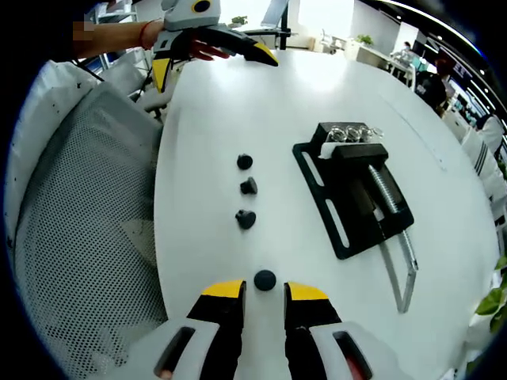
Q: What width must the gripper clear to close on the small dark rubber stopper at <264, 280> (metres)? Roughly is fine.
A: Around 0.02 metres.
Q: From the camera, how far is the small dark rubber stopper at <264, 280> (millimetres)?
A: Around 128 millimetres.
